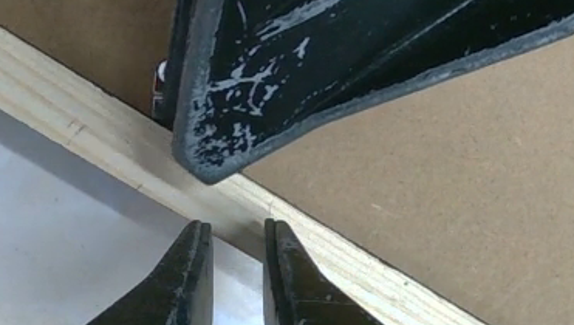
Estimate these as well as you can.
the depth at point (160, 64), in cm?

15.2 cm

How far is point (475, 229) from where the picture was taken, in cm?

17.8 cm

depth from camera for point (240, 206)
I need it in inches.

5.9 in

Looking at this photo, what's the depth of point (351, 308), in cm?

9.6 cm

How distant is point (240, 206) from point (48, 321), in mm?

57 mm

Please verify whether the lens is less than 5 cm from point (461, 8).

nope

